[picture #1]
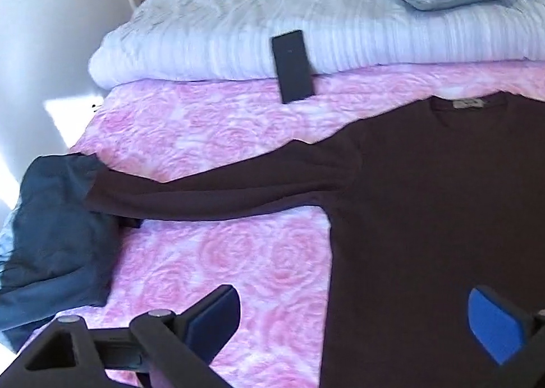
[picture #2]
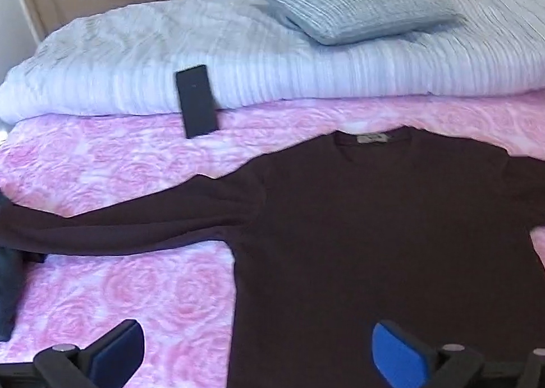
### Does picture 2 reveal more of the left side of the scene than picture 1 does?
no

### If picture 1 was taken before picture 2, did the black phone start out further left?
no

